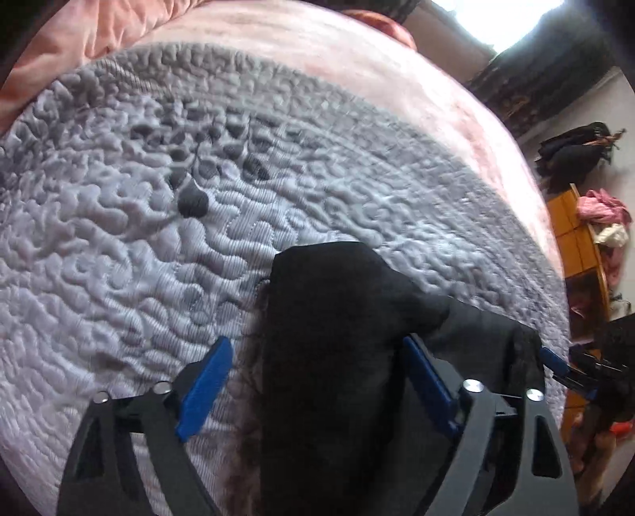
Q: does the spot at pixel (141, 210) sit further than 10 centimeters away from the lens
A: yes
Q: Can you tell me whether the spot at pixel (129, 202) or the spot at pixel (288, 146) is closer to the camera?
A: the spot at pixel (129, 202)
Q: Between the spot at pixel (160, 320) and the spot at pixel (164, 118), what's closest to the camera?
A: the spot at pixel (160, 320)
Q: Determine whether the spot at pixel (351, 330) is positioned at a distance of less than 5.9 centimeters from the camera.
A: no
Q: distance camera the spot at pixel (130, 134)
Round it.
A: 14 centimeters
